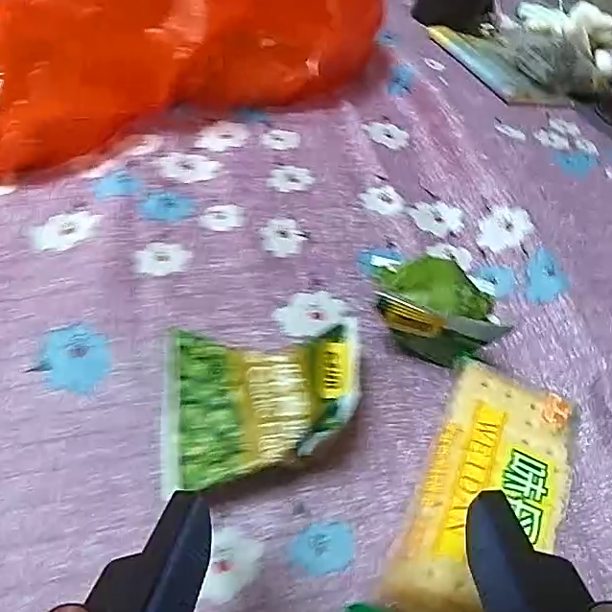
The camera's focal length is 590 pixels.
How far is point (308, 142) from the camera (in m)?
0.28
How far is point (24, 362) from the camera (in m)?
0.17
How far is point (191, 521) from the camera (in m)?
0.10
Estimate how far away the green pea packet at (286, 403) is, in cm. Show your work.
Physical span: about 5.7 cm
Opposite edges: (163, 412), (358, 399)
Span in pixels = sqrt((358 - 163)^2 + (412 - 399)^2) = 195 px
Distance = focal length * physical span / span in pixels = 590 * 5.7 / 195 = 17.2 cm
